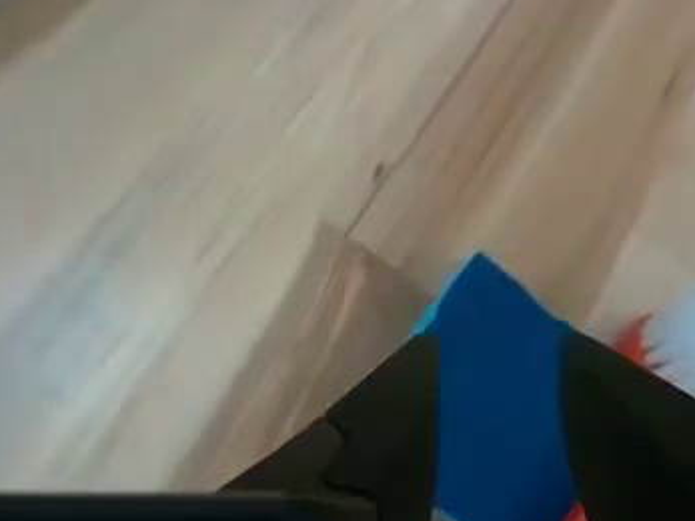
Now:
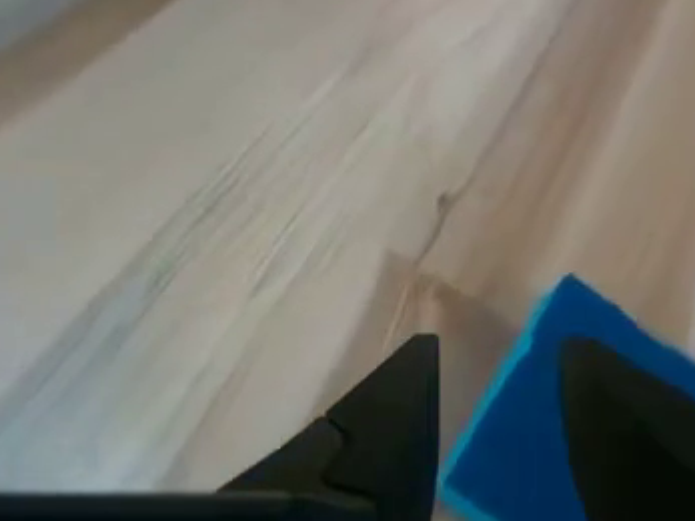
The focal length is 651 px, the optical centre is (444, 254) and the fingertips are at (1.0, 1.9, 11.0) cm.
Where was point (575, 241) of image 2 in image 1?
[501, 211]
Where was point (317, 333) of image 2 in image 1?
[252, 299]
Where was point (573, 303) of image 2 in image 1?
[480, 279]
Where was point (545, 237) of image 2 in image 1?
[473, 207]
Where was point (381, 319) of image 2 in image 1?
[310, 286]
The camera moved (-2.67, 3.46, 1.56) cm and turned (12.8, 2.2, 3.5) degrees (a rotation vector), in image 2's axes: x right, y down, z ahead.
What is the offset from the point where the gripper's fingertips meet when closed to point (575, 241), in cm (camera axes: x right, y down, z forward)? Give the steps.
Match in image 1: (501, 211)
Lens distortion: small
Without the rotation = (501, 211) rotated by (-12.8, -2.2, -3.5) degrees = (478, 355)
Disparity in y = 355 - 241 = 114 px
Pixels from centre = 355 - 254 = 101 px
Depth = (focal length × move down - pixels from centre × move ahead) / disparity = (651 × 3.46 - 101 × 1.56) / 114 = (2252.46 - 157.56) / 114 = 2094.9 / 114 = 18.4 cm
Right of the camera = (x - centre x) × depth / focal length = (575 - 444) × 18.4 / 651 = 3.7 cm
Down from the camera = (y - centre y) × depth / focal length = (241 - 254) × 18.4 / 651 = -0.4 cm
From the fingertips = (right, down, depth) - fingertips = (3.7, -0.4, 18.4) - (1.0, 1.9, 11.0) = (2.7, -2.3, 7.4) cm
Would the fingertips close on that exact spot? no
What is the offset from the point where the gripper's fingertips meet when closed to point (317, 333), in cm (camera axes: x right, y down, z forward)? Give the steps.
Match in image 1: (252, 299)
Lens distortion: small
Without the rotation = (252, 299) rotated by (-12.8, -2.2, -3.5) degrees = (223, 465)
Disparity in y = 465 - 333 = 132 px
Pixels from centre = 465 - 254 = 211 px
Depth = (focal length × move down - pixels from centre × move ahead) / disparity = (651 × 3.46 - 211 × 1.56) / 132 = (2252.46 - 329.16) / 132 = 1923.3 / 132 = 14.6 cm
Right of the camera = (x - centre x) × depth / focal length = (317 - 444) × 14.6 / 651 = -2.8 cm
Down from the camera = (y - centre y) × depth / focal length = (333 - 254) × 14.6 / 651 = 1.8 cm
From the fingertips = (right, down, depth) - fingertips = (-2.8, 1.8, 14.6) - (1.0, 1.9, 11.0) = (-3.8, -0.1, 3.6) cm
Would the fingertips close on that exact spot? no
